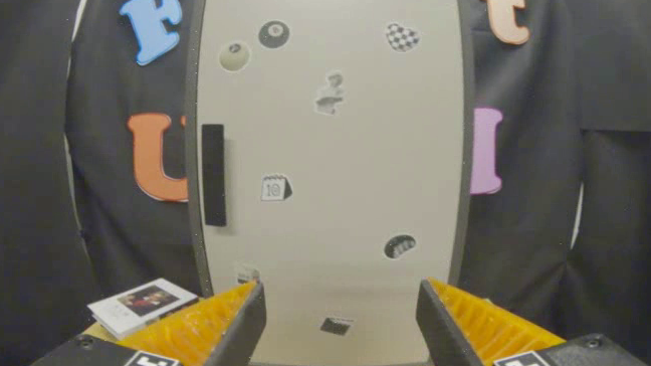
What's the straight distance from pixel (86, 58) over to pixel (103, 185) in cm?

54.5 cm

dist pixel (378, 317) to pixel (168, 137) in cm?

82.3 cm

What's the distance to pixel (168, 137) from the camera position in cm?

91.0 cm

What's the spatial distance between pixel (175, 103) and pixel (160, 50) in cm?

23.8 cm

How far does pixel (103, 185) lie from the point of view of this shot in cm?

89.9 cm

